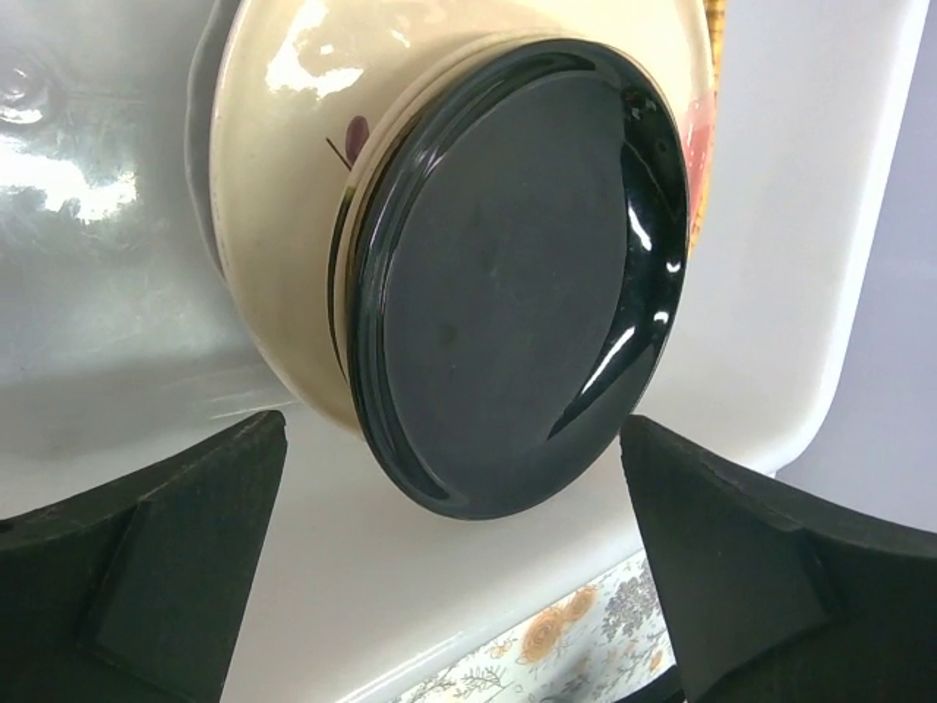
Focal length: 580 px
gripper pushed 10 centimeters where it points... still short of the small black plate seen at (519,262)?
no

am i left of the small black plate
yes

